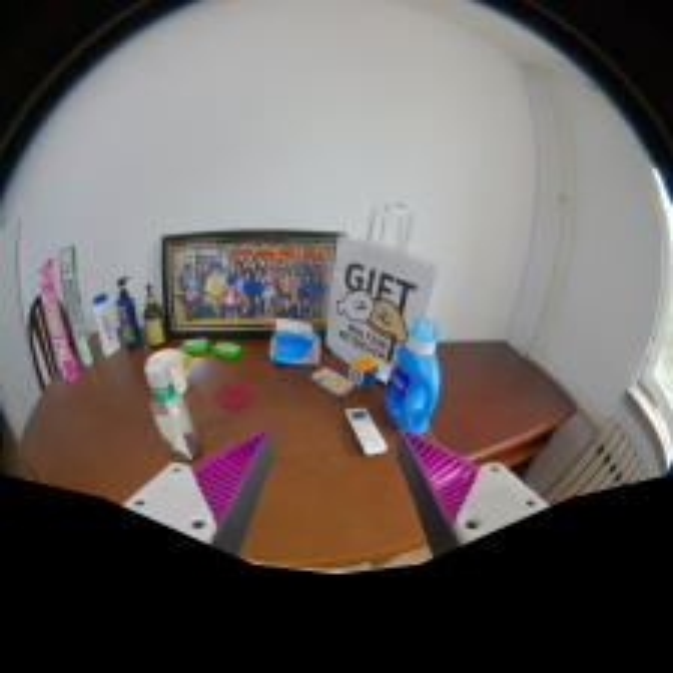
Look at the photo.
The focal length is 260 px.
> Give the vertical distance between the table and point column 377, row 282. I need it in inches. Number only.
9.9
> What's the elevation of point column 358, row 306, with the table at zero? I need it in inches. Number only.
6.9
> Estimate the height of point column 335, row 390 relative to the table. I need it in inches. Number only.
0.6
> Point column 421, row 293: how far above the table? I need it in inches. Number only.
10.5
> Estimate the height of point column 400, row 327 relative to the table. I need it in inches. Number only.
6.7
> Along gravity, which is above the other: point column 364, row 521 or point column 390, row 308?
point column 390, row 308
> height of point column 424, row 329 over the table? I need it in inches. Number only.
8.7
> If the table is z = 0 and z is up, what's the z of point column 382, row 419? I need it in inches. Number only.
0.0
